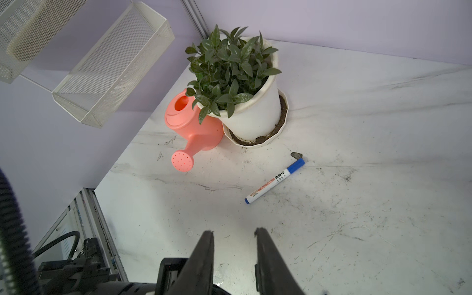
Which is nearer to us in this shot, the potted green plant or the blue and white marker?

potted green plant

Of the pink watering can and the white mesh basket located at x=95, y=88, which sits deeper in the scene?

white mesh basket

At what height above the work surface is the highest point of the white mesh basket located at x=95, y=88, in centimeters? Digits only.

21.3

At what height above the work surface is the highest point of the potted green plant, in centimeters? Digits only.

21.2

